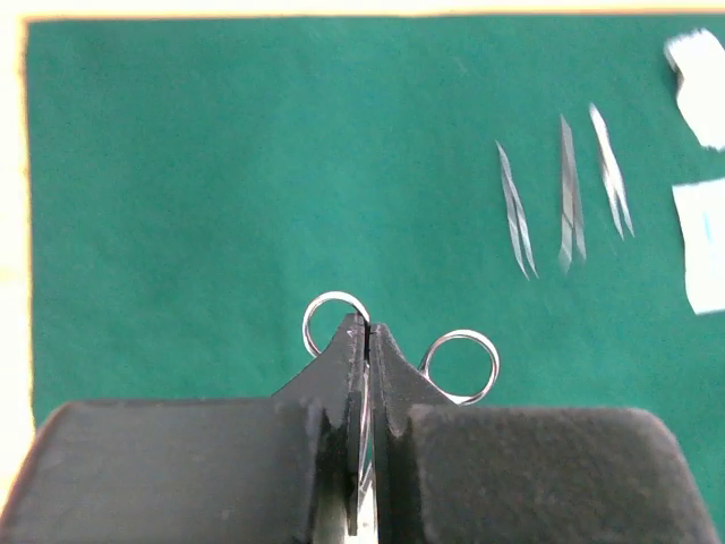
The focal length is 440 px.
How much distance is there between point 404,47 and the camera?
1.148ft

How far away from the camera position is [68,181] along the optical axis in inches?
12.65

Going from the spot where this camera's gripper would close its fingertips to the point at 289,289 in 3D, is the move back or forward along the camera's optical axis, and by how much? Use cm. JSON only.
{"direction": "forward", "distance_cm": 18.1}

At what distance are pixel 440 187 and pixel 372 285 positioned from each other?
3.66 inches

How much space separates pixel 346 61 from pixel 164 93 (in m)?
0.140

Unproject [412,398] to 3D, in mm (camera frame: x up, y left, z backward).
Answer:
(-23, -8, -83)

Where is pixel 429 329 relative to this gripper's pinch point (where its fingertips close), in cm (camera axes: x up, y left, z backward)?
(-2.2, -4.7, -18.8)

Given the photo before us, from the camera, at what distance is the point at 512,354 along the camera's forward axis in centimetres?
34.2

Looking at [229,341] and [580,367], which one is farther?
[580,367]

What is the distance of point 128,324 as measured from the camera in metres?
0.319

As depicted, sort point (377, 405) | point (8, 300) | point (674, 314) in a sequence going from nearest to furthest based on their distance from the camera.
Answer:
point (377, 405), point (8, 300), point (674, 314)

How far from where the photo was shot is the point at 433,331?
338 mm

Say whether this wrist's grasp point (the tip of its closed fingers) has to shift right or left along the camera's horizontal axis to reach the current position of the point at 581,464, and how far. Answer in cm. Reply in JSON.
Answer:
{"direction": "right", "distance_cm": 1.6}

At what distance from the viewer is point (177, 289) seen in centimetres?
32.3

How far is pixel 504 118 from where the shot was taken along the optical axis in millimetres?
353

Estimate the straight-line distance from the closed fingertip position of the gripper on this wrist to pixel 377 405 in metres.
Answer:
0.070

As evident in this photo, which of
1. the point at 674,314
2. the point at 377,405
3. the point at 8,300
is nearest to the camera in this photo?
the point at 377,405

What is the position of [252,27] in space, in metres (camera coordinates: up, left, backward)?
(0.193, 0.091, -0.340)

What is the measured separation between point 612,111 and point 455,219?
16.2cm

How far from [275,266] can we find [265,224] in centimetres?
3.2

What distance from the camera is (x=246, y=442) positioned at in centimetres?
3.2

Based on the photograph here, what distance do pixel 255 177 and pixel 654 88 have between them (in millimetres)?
335

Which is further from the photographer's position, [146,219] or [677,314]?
[677,314]

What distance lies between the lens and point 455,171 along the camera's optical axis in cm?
34.7

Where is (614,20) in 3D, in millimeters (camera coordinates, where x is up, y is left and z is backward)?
(214, -206, -366)

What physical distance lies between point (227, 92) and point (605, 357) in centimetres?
36.0
